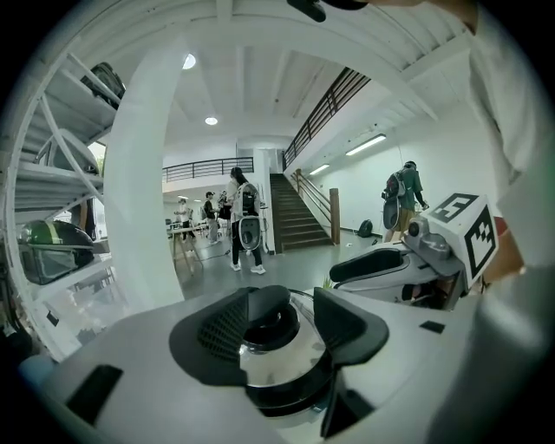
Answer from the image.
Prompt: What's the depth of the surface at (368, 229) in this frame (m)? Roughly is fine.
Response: Approximately 3.15 metres.

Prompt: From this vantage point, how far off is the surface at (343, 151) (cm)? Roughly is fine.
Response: Approximately 348 centimetres.

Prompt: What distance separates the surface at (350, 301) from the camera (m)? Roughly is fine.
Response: Approximately 0.07 metres.

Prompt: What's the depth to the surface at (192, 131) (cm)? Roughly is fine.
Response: Approximately 493 centimetres.

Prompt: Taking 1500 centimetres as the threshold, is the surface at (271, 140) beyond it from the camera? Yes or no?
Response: No.

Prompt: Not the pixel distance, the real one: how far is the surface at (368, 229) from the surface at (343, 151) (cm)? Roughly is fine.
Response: Approximately 243 centimetres.

